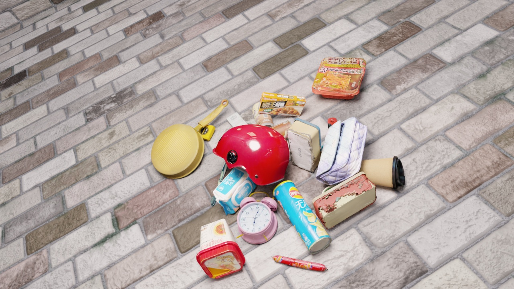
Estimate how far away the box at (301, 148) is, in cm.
110.7
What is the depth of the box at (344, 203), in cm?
99.4
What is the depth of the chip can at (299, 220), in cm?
103.2
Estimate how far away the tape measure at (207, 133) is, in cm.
134.6
